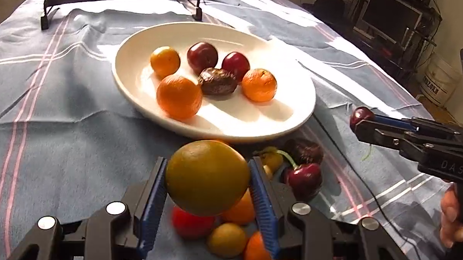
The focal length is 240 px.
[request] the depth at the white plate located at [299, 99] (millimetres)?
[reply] about 284 millimetres
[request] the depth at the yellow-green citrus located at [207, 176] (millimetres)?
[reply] about 100 millimetres
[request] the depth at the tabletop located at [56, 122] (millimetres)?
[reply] about 208 millimetres
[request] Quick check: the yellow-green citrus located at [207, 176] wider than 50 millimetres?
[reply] nope
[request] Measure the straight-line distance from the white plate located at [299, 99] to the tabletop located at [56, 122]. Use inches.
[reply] about 11.1 inches
